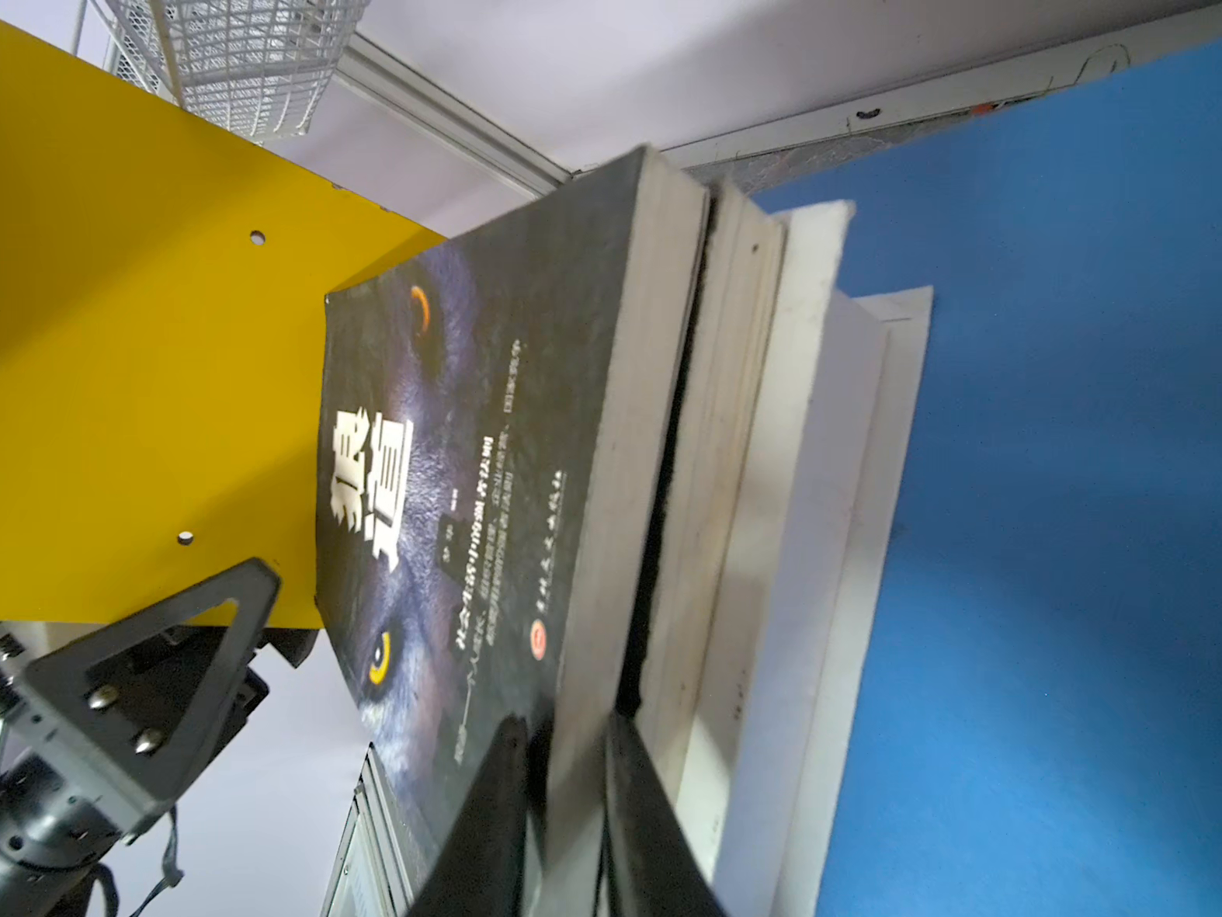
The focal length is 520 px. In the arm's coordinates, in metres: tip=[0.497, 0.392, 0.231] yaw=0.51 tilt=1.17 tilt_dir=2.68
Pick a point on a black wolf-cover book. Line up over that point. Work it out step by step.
Black wolf-cover book: at (478, 484)
Where the gripper would land: (555, 747)
Error right in the image ≈ -0.016 m
Error up in the image ≈ 0.050 m
Image right, in the arm's axes = (cos(yaw), sin(yaw)) = (cos(0.51), sin(0.51)) = (0.873, 0.488)
Image up, in the arm's axes = (-sin(yaw), cos(yaw)) = (-0.488, 0.873)
Move = error right * image right + error up * image up = -0.016 * (0.873, 0.488) + 0.050 * (-0.488, 0.873) = (-0.038, 0.036) m
Goal = tip + move = (0.497, 0.392) + (-0.038, 0.036) = (0.459, 0.428) m
Distance to move = sqrt((-0.038)^2 + 0.036^2) = 0.052 m
Lined up before the move (within 0.02 m)? 0.052 >= 0.02, so no
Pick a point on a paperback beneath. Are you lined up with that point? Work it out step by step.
Paperback beneath: at (719, 484)
Where the gripper would land: (555, 747)
Error right in the image ≈ 0.031 m
Error up in the image ≈ 0.042 m
Image right, in the arm's axes = (cos(yaw), sin(yaw)) = (cos(0.51), sin(0.51)) = (0.873, 0.488)
Image up, in the arm's axes = (-sin(yaw), cos(yaw)) = (-0.488, 0.873)
Move = error right * image right + error up * image up = 0.031 * (0.873, 0.488) + 0.042 * (-0.488, 0.873) = (0.007, 0.052) m
Goal = tip + move = (0.497, 0.392) + (0.007, 0.052) = (0.504, 0.444) m
Distance to move = sqrt(0.007^2 + 0.052^2) = 0.052 m
Lined up (within 0.02 m)? 0.052 >= 0.02, so no
